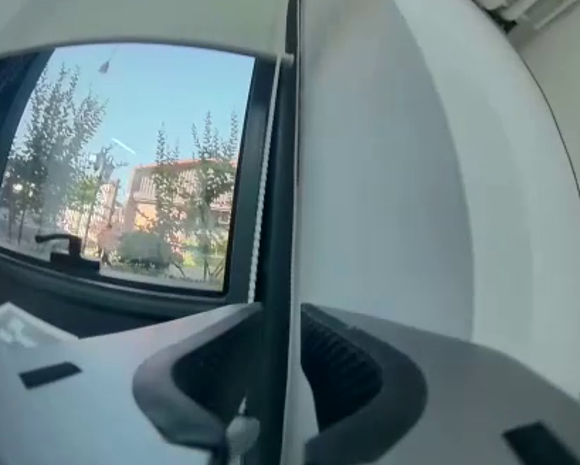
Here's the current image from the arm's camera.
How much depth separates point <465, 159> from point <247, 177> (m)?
0.240 metres
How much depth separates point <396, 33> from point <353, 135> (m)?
0.062 metres
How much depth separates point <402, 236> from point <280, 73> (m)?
0.209 metres
